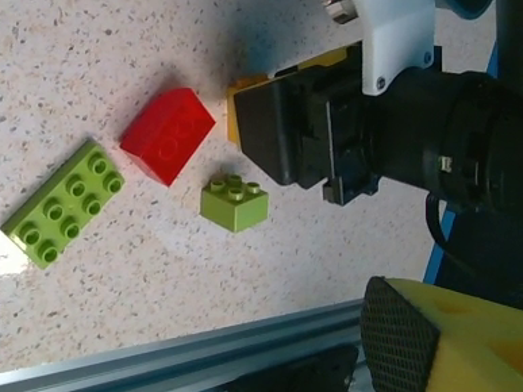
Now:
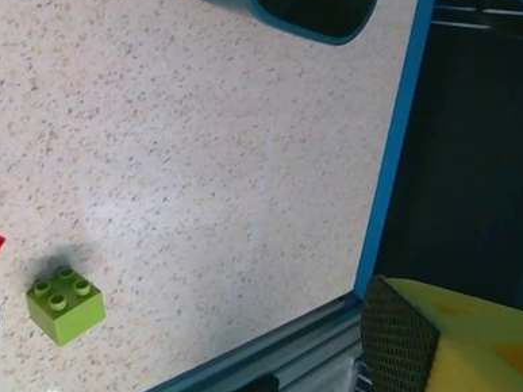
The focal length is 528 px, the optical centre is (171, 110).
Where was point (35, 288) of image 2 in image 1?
[211, 185]
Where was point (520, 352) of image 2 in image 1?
on the gripper
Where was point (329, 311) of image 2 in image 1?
hidden
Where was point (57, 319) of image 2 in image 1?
[236, 207]
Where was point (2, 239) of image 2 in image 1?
[213, 123]
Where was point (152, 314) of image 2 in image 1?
[278, 245]
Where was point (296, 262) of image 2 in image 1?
[384, 238]
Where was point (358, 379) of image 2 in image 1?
hidden
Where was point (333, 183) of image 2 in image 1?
hidden
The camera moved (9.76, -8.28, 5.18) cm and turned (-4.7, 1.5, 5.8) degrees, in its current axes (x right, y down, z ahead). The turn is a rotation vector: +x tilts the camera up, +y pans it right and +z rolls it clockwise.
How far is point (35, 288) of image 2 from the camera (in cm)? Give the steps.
In image 1: (211, 185)
Lens distortion: small
Without the rotation = (211, 185) rotated by (4.7, -1.5, -5.8) degrees = (202, 138)
Disparity in x = 202 - 35 = 167 px
Pixels from centre = 202 - 171 = 31 px
Depth = (focal length × move right - pixels from centre × move ahead) / disparity = (528 × 9.76 - 31 × 5.18) / 167 = (5153.28 - 160.58) / 167 = 4992.7 / 167 = 29.9 cm
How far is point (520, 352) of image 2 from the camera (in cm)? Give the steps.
In image 1: it moves with the camera, so can't triangulate
Estimated depth ≈ 6.8 cm
